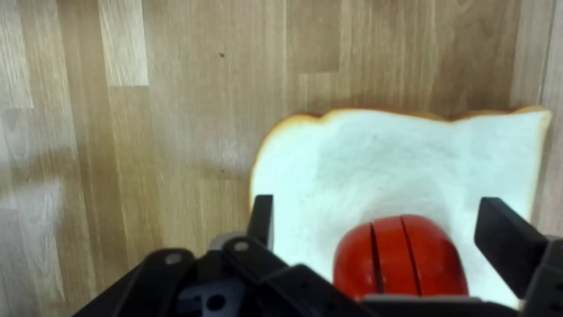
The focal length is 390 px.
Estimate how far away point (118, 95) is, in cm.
21.9
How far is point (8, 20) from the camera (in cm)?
22.4
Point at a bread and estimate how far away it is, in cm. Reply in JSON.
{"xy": [354, 166], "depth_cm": 18.0}
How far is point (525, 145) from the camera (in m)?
0.16
